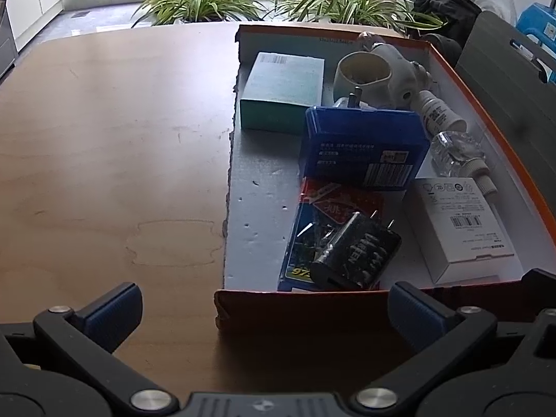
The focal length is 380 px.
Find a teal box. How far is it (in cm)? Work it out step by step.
Pixel: (283, 92)
Endpoints: (244, 89), (321, 98)
Apparent size = √((321 − 244)² + (98 − 89)²) = 78 px
True size ≈ 6.6 cm
Distance = focal length × true size / apparent size = 380 × 6.6 / 78 = 32.2 cm
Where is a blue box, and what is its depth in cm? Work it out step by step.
Pixel: (365, 151)
Endpoints: (362, 188), (367, 109)
Apparent size = √((367 − 362)² + (188 − 109)²) = 79 px
True size ≈ 5.4 cm
Distance = focal length × true size / apparent size = 380 × 5.4 / 79 = 26.0 cm
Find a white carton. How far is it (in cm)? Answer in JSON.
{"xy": [463, 228], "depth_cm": 22.3}
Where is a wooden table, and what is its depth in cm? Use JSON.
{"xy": [88, 156], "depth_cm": 30.0}
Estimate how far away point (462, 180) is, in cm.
25.6
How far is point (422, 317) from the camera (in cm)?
10.3
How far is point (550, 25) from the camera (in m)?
0.606
